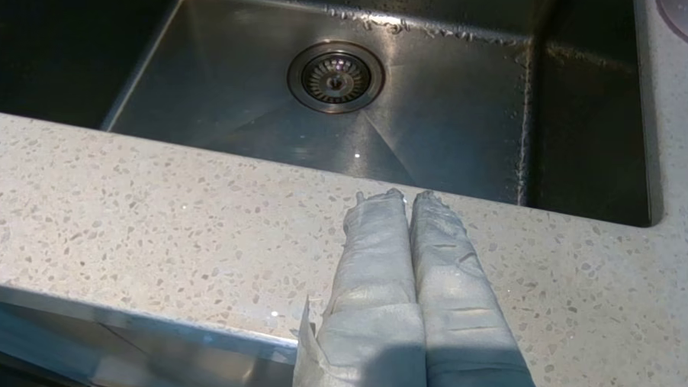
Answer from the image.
* **sensor-to-drain seen at [336, 70] distance (cm):** 60.3
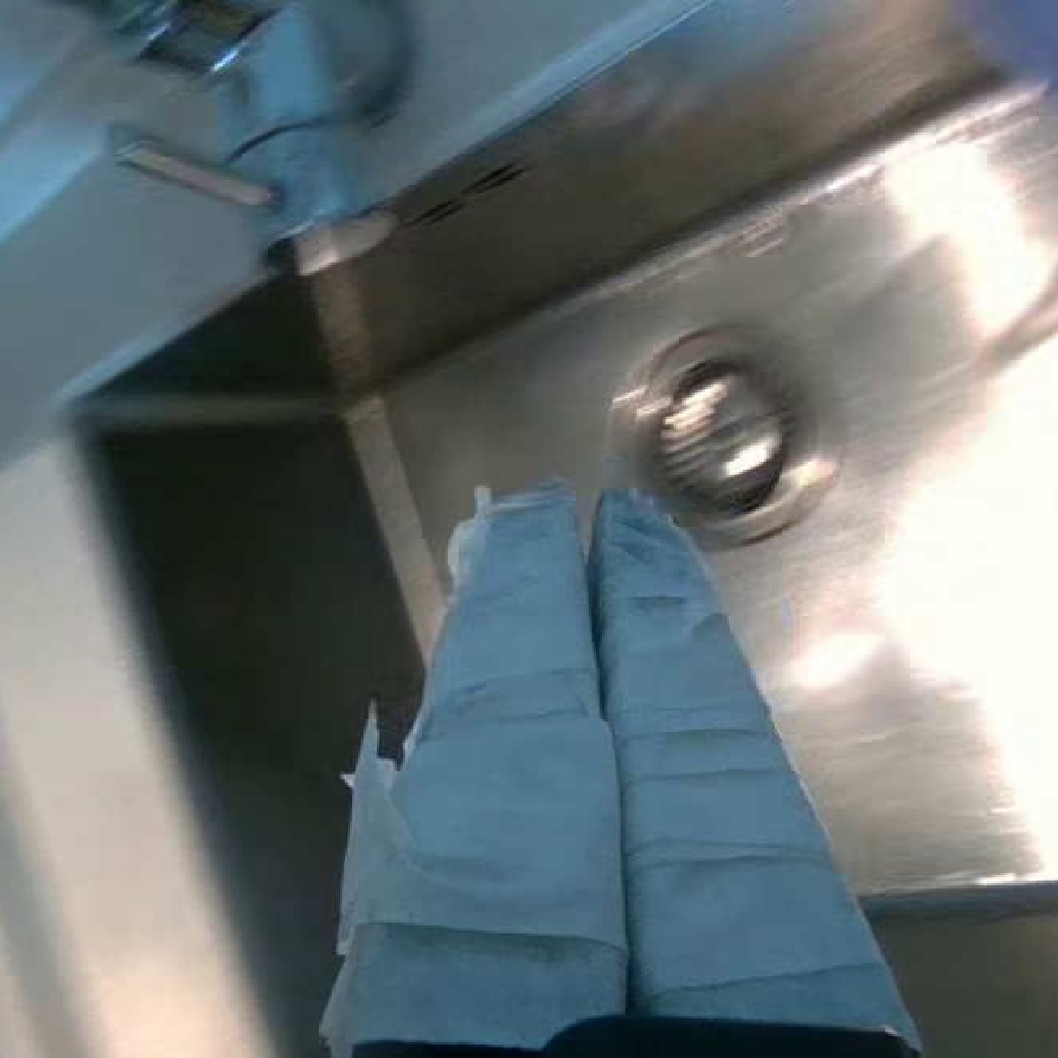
* **sensor-to-drain seen at [734, 439] distance (cm):** 56.9
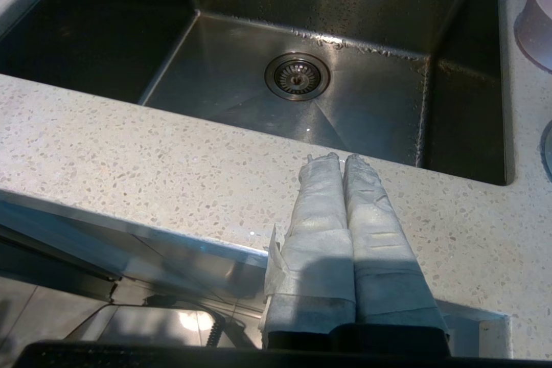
* **sensor-to-drain seen at [296, 72] distance (cm):** 60.3
